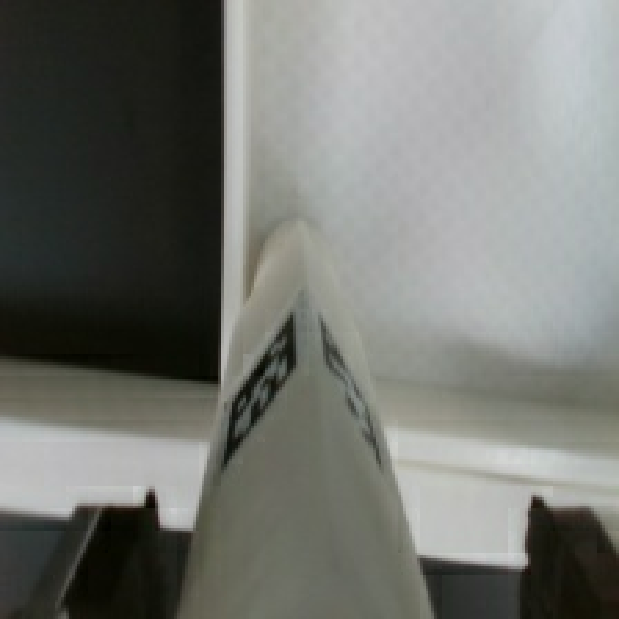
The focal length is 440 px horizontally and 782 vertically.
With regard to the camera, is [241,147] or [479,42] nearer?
[241,147]

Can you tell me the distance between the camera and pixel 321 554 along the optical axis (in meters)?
0.063

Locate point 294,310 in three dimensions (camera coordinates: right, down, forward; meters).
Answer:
(-0.004, 0.001, 0.092)

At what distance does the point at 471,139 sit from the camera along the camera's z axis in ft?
0.561

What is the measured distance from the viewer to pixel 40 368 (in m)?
0.170

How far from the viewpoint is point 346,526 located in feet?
0.217

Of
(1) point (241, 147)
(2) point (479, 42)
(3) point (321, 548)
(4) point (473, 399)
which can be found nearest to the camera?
(3) point (321, 548)

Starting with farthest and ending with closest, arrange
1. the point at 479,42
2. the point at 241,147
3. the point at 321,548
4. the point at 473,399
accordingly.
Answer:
the point at 473,399
the point at 479,42
the point at 241,147
the point at 321,548

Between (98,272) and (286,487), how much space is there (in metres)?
0.131

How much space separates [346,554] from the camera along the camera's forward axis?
0.207 ft

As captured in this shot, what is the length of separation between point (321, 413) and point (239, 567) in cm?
2.1

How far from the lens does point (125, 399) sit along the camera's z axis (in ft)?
0.545

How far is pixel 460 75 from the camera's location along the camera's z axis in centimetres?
16.7

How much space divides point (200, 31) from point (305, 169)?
0.156 feet

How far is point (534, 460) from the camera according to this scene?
17.0 centimetres

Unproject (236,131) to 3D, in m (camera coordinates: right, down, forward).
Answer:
(-0.025, -0.032, 0.142)

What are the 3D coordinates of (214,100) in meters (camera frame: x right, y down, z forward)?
(-0.038, -0.043, 0.165)

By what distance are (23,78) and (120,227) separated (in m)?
0.044

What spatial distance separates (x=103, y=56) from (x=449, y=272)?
0.141 m

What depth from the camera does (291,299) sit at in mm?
97

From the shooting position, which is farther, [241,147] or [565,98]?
[565,98]

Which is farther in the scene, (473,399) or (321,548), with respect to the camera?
(473,399)

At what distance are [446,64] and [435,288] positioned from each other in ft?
0.163
